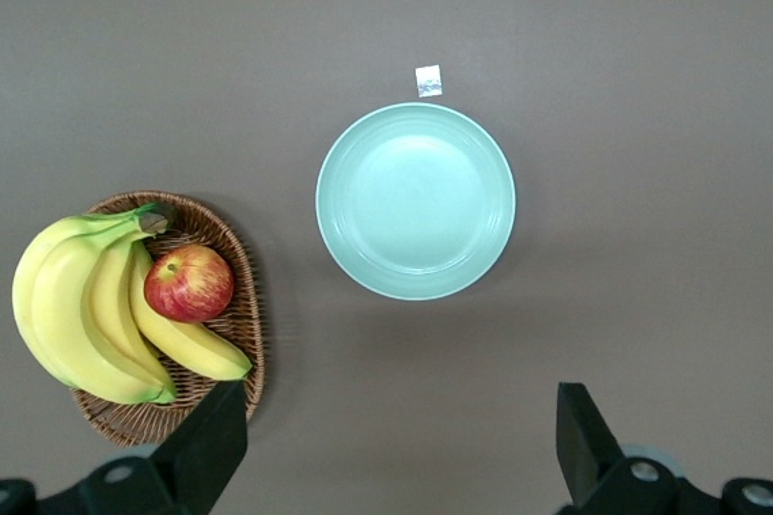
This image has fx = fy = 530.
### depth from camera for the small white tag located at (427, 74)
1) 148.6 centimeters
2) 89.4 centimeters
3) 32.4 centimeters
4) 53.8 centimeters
4

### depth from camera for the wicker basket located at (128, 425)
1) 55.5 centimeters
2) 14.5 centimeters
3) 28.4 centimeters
1

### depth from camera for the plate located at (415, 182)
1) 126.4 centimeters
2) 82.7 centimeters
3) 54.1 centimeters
3

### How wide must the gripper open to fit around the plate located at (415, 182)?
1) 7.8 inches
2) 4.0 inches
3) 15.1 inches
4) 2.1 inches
1

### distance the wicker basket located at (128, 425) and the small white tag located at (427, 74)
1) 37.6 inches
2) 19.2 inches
2

